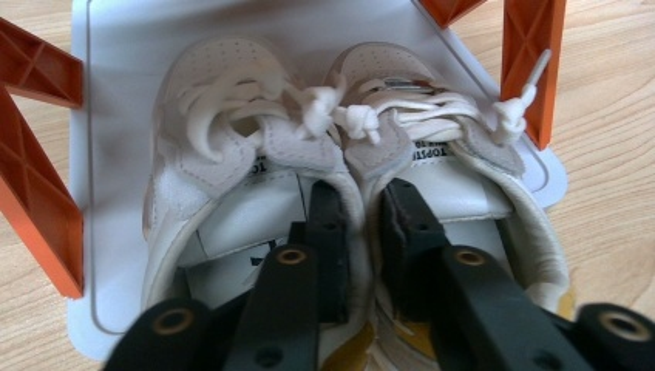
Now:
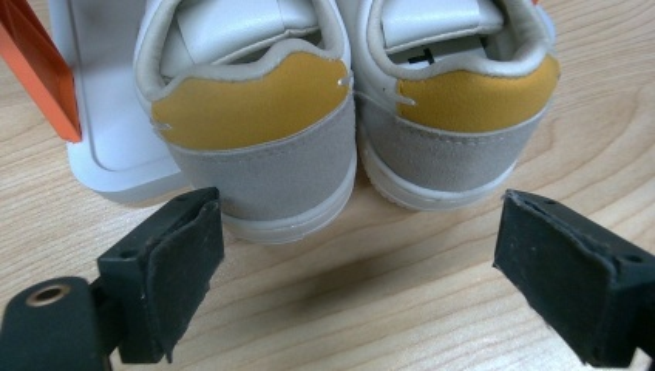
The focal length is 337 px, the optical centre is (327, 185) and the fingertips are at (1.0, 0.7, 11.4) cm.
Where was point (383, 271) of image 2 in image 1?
out of view
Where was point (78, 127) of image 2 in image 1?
[80, 280]
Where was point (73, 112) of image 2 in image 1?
[77, 262]
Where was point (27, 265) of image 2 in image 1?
out of view
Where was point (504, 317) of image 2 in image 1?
out of view
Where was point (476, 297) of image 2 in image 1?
out of view
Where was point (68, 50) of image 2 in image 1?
[82, 189]
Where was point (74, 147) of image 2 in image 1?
[74, 304]
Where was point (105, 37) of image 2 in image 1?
[120, 175]
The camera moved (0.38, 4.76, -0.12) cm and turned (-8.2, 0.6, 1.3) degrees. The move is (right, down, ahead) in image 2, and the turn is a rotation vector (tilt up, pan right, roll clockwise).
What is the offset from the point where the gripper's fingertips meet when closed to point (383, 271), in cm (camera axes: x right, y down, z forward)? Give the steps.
In image 1: out of view, so can't triangulate
Depth ≈ 13.8 cm
Right of the camera = (x - centre x) * depth / focal length = (383 - 327) * 13.8 / 337 = 2.3 cm
Down from the camera = (y - centre y) * depth / focal length = (271 - 185) * 13.8 / 337 = 3.5 cm
From the fingertips = (right, down, depth) - fingertips = (2.3, 3.5, 13.8) - (1.0, 0.7, 11.4) = (1.3, 2.8, 2.4) cm
Would closing now pinch that exact spot? no
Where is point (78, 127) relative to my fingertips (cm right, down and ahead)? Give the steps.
In image 1: (80, 280)
Lens distortion: small
Corrected for the turn = (80, 280) rotated by (8.2, -0.6, -1.3) degrees = (84, 236)
Disparity in y = 236 - 127 = 109 px
Pixels from centre = 236 - 185 = 51 px
Depth = (focal length * move down - pixels from centre * move ahead) / disparity = (337 * 4.76 - 51 * (-0.12)) / 109 = (1604.12 - (-6.12)) / 109 = 1610.24 / 109 = 14.8 cm
Right of the camera ≈ -11.1 cm
Down from the camera ≈ -2.6 cm
From the fingertips = (right, down, depth) - fingertips = (-11.1, -2.6, 14.8) - (1.0, 0.7, 11.4) = (-12.1, -3.3, 3.4) cm
Would closing now pinch that exact spot? no
